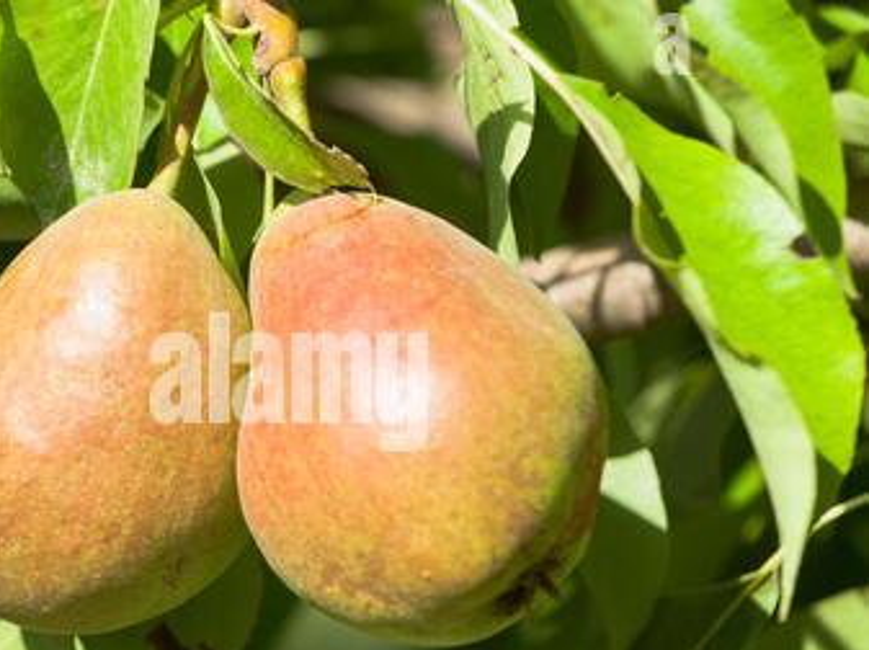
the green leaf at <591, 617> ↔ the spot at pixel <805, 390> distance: 20.9 cm
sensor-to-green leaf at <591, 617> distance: 77.4 cm
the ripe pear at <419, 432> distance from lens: 55.5 cm
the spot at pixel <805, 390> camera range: 57.2 cm
